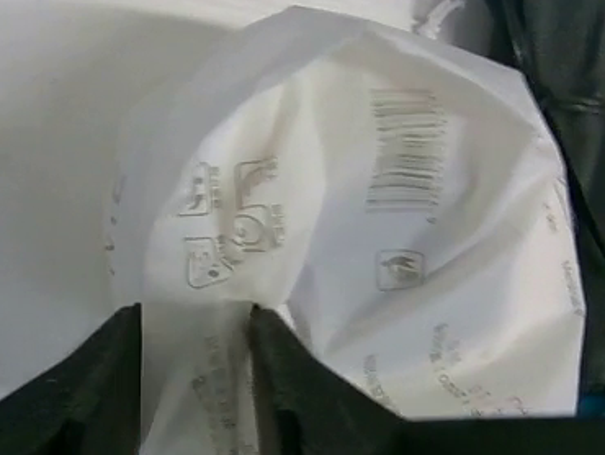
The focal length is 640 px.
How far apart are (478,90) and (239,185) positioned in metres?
0.06

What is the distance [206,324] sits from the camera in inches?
5.08

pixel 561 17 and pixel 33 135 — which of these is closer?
pixel 33 135

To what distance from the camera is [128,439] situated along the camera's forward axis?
125 mm

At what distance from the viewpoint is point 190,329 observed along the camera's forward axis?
0.13 metres

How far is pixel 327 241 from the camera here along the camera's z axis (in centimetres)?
14.5

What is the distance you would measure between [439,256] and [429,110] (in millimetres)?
33

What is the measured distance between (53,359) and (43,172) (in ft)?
0.22

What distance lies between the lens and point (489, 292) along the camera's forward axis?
15.2cm

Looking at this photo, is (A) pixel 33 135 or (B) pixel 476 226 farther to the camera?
(A) pixel 33 135

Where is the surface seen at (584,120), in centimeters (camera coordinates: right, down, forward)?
(10.8, -4.1, 26.1)

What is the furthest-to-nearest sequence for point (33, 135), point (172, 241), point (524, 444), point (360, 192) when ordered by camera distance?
point (33, 135)
point (360, 192)
point (172, 241)
point (524, 444)

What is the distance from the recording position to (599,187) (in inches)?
10.59

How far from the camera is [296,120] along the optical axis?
0.14 metres

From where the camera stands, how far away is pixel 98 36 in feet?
0.69

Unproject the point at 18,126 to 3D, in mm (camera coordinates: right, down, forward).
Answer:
(-94, -33, 203)

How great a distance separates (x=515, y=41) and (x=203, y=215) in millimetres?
171

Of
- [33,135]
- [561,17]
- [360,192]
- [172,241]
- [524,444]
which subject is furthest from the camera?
[561,17]

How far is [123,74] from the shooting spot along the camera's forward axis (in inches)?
8.47

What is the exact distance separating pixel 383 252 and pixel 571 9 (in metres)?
0.16

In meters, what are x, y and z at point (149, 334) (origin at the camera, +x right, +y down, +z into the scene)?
(-0.031, 0.022, 0.128)

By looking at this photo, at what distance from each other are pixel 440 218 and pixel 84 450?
0.314 feet

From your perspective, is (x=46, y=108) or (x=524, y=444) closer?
(x=524, y=444)
